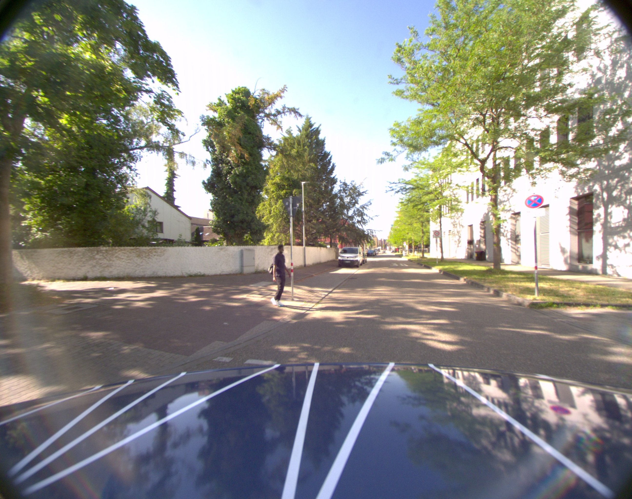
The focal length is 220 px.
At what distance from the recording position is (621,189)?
32.5 feet

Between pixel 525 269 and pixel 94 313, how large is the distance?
22.5 metres

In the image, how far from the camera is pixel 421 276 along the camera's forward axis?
44.4 ft

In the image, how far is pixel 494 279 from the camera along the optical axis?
10425 millimetres

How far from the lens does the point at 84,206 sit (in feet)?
38.2

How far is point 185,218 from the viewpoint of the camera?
28.2 meters

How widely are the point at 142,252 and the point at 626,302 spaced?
697 inches

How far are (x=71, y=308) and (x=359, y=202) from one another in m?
27.2

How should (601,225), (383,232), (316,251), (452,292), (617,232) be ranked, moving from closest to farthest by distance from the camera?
1. (452,292)
2. (617,232)
3. (601,225)
4. (316,251)
5. (383,232)

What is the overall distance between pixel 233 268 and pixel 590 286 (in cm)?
1606

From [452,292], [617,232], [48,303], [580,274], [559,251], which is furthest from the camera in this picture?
[559,251]

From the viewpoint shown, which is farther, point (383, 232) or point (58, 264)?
point (383, 232)

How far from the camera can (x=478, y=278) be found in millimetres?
10935

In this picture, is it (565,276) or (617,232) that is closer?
(617,232)

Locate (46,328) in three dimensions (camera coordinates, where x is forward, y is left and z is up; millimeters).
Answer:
(4788, 5836, -1641)

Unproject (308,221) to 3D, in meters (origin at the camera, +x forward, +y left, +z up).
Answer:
(25.28, 1.02, 3.42)

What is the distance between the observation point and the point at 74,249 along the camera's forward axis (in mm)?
12586

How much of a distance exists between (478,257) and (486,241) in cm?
189

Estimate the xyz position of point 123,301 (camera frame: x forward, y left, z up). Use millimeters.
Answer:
(6992, 6106, -1557)

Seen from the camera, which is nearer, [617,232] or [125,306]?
[125,306]

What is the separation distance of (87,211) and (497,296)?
18.6 m

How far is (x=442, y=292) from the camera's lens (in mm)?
8742

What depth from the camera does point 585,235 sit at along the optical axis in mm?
12571
